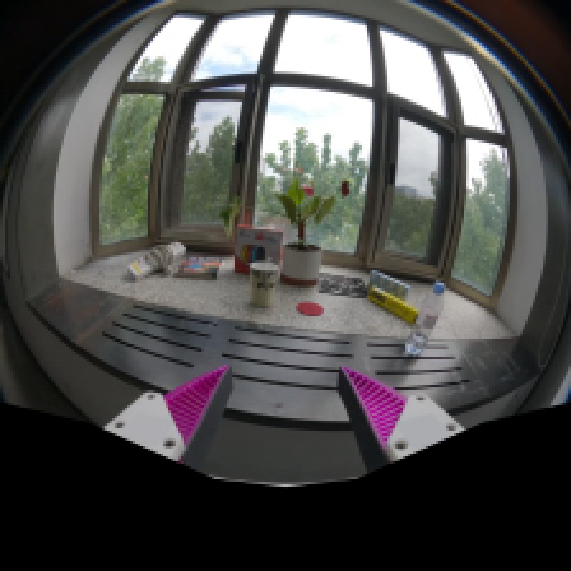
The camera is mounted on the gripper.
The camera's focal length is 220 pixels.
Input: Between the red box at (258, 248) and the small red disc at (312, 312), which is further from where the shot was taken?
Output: The red box.
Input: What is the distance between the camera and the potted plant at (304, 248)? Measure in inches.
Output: 37.6 inches.
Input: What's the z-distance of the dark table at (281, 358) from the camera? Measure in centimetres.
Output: 50.6 centimetres.
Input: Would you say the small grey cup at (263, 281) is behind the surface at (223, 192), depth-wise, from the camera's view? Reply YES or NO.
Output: NO.
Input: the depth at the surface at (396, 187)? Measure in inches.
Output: 43.4 inches.
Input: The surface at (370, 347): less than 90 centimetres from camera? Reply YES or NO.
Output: YES.
